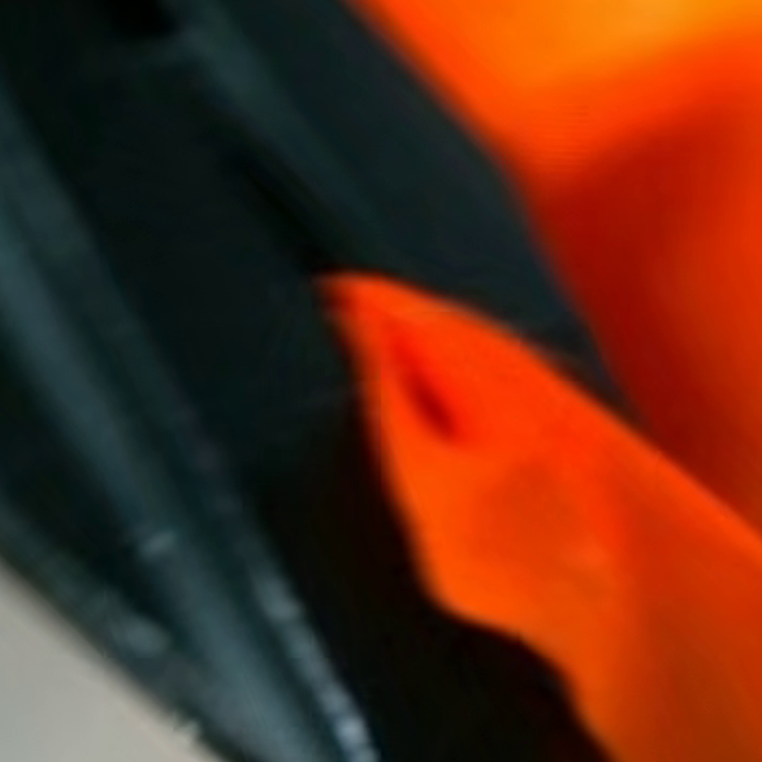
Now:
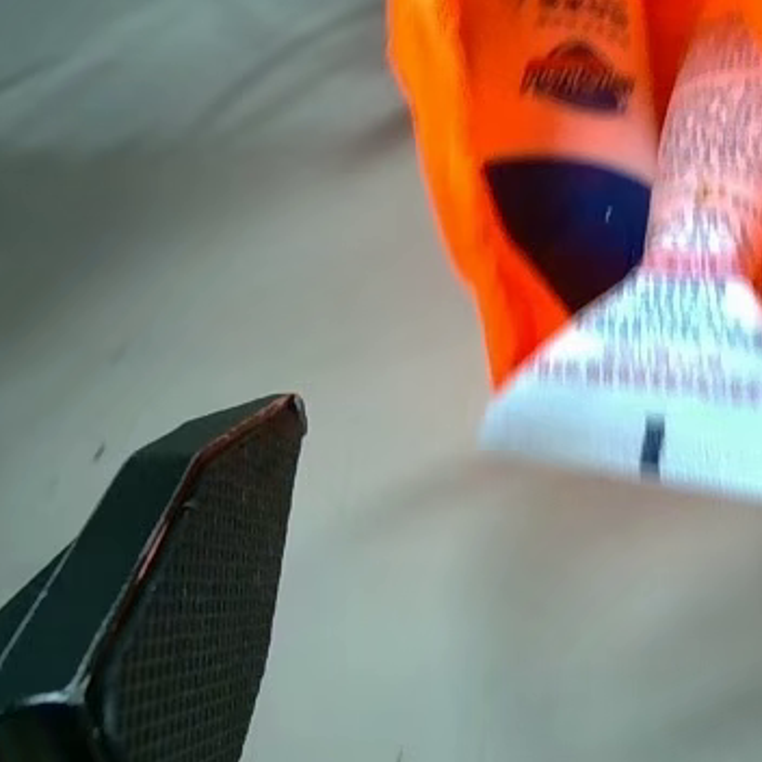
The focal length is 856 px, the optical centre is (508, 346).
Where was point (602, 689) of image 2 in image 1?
out of view
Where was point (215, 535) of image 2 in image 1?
on the gripper
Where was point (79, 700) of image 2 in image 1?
on the gripper
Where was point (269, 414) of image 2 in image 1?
on the gripper
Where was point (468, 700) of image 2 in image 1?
out of view
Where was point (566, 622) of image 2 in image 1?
out of view
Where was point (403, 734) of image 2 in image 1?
out of view
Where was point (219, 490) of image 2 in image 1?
on the gripper
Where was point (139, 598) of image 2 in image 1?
on the gripper
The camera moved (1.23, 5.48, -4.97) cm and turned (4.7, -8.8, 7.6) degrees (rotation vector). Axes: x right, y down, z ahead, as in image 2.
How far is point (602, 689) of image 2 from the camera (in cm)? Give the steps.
In image 1: out of view, so can't triangulate
Estimated depth ≈ 14.3 cm
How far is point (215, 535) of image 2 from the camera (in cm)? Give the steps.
In image 1: it moves with the camera, so can't triangulate
Estimated depth ≈ 7.5 cm
